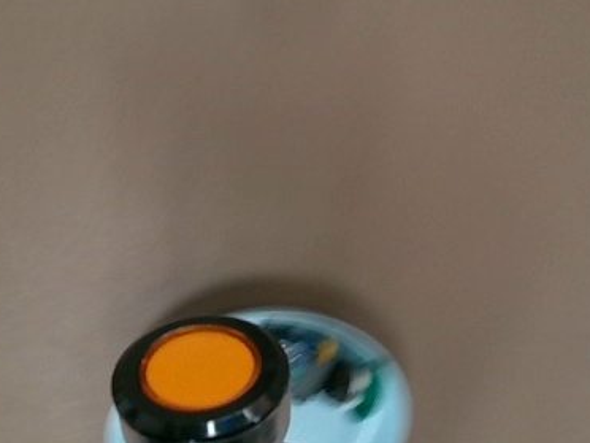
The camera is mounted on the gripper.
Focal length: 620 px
Q1. How far from the camera would you say the surface at (76,69) is? No need to be exact. Answer in a sentence.
A1. Its depth is about 29 cm.

Q2. How far is the orange switch @ (203,402) from me, looking through this camera? No need to be exact. Tell me briefly.
A2. 11 cm, roughly.

Q3. what depth is the small dark blue-green component @ (332,377) at
No need to be exact. Answer in a sentence.
A3. It's 35 cm away.

